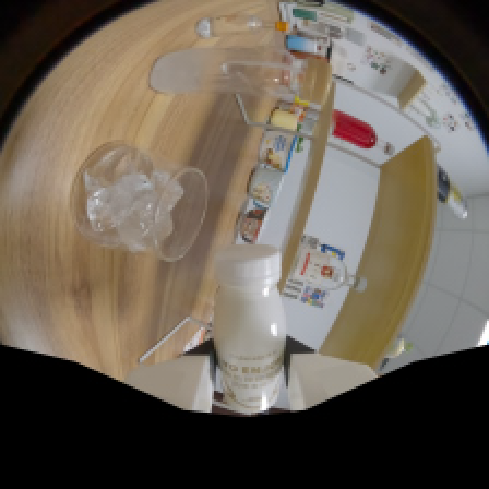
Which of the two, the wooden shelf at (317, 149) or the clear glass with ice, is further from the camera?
The wooden shelf
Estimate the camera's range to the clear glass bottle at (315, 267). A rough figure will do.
187 mm
